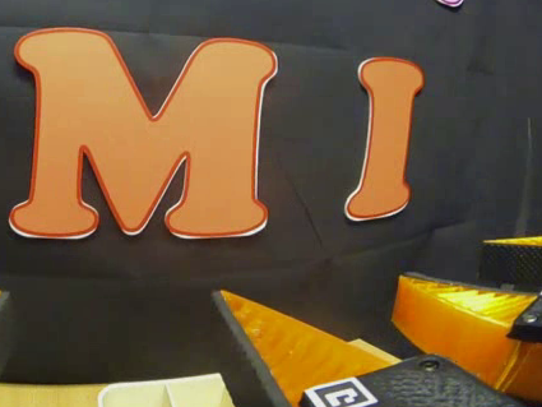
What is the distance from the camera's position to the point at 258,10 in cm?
57.7

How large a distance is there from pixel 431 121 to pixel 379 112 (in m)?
0.16

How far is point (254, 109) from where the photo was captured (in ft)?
1.91

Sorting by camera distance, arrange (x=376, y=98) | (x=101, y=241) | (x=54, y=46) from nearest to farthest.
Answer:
(x=54, y=46), (x=101, y=241), (x=376, y=98)

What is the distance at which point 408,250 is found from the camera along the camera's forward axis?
2.720 feet

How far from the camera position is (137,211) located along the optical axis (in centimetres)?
54.5

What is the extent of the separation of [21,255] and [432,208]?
778 mm

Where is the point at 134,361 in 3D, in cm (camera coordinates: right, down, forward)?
(-20.5, 32.6, 65.2)

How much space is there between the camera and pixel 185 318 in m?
0.66

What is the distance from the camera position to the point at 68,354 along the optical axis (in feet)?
1.93

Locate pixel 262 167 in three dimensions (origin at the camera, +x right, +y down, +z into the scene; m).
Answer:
(-0.014, -0.061, 0.623)

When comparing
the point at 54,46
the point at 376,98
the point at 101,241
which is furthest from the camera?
the point at 376,98

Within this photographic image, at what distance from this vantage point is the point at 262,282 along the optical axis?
2.273 ft

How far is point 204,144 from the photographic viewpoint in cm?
56.1

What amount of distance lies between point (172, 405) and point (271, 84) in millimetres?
515

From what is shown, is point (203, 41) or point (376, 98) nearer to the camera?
point (203, 41)

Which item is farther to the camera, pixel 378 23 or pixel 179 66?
pixel 378 23

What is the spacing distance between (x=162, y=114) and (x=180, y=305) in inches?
13.77

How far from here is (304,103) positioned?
62.1 cm

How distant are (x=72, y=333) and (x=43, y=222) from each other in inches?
8.99

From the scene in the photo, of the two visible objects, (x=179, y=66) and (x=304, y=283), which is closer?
(x=179, y=66)

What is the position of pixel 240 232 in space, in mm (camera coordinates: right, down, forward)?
(-45, 51, 630)

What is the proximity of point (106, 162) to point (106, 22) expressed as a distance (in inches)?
8.88
